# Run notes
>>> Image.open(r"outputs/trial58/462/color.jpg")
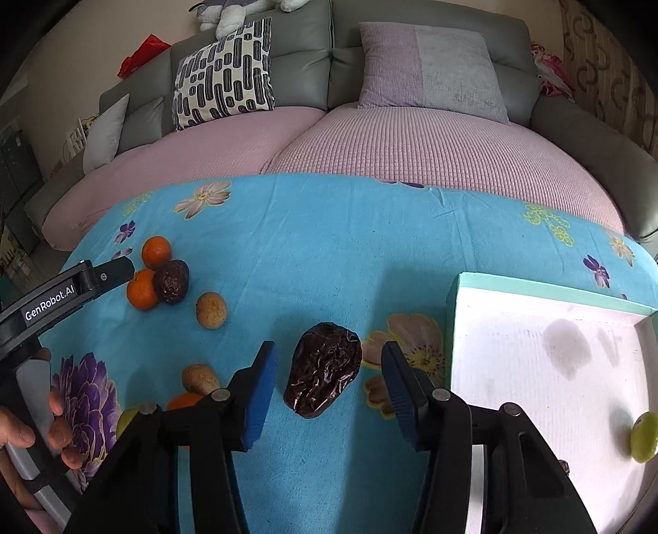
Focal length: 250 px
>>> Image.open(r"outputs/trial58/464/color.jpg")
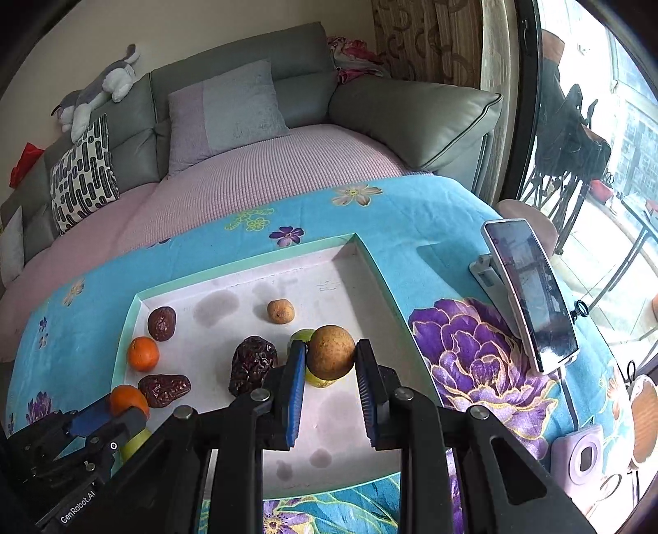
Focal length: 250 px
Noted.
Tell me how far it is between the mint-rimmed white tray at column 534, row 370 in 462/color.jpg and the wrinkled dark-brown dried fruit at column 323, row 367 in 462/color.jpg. 140 millimeters
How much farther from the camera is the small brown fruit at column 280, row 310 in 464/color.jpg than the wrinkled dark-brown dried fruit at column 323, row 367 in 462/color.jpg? 104 millimeters
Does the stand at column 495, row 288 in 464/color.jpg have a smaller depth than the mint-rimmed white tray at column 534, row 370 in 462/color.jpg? nope
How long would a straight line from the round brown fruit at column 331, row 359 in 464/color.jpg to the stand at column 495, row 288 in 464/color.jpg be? 216 millimeters
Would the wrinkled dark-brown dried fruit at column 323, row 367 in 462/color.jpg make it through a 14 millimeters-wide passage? nope
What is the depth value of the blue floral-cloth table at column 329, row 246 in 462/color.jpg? 207 millimeters
